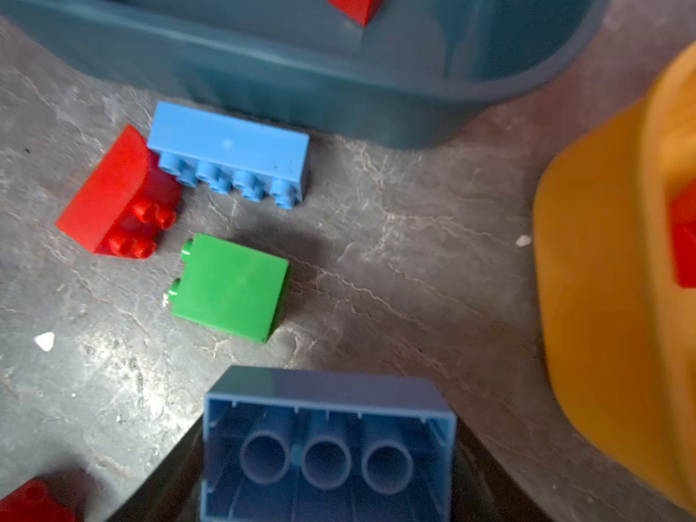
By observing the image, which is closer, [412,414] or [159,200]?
[412,414]

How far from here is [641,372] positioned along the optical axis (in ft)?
0.333

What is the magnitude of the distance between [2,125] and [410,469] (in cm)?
22.7

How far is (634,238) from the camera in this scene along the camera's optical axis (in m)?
0.100

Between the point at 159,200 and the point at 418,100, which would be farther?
the point at 159,200

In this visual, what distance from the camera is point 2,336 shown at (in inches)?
4.92

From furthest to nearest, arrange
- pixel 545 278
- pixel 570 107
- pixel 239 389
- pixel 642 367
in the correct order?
pixel 570 107, pixel 545 278, pixel 642 367, pixel 239 389

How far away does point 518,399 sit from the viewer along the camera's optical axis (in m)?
0.155

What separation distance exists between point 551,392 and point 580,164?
0.102m

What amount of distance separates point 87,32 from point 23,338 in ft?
0.434

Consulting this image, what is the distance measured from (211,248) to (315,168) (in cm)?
6.7

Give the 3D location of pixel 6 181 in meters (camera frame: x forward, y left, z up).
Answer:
(0.129, 0.171, 0.037)

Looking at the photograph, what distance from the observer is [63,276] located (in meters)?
0.130

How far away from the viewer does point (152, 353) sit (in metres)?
0.134

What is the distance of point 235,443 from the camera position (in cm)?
7.5

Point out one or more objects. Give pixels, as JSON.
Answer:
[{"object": "light blue lego", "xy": [326, 447]}]

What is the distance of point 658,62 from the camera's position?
17.6 centimetres

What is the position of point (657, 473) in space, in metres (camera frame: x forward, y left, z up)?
(0.107, -0.099, -0.064)
